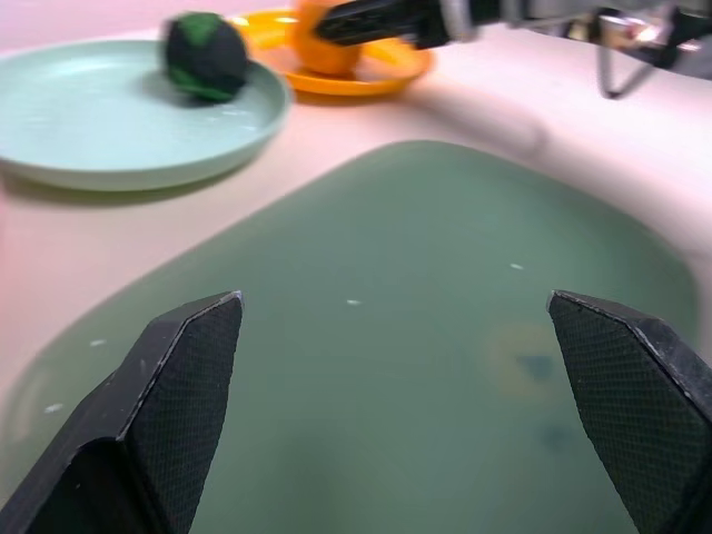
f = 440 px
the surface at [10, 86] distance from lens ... 0.28 metres.
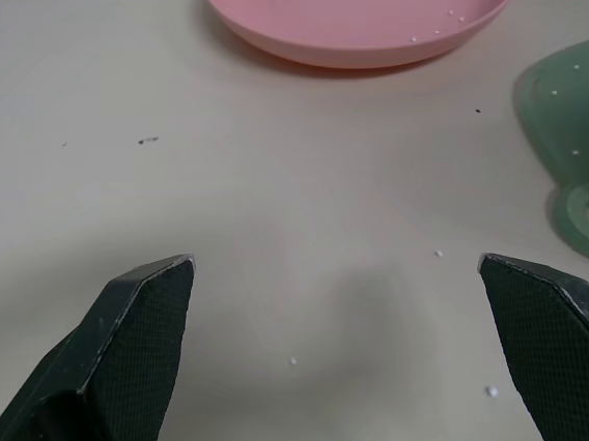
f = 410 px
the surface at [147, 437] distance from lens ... 0.07 metres.
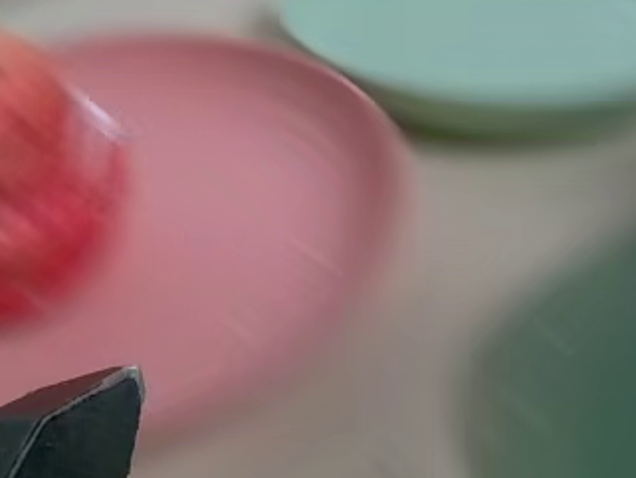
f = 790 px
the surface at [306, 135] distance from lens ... 0.29 metres.
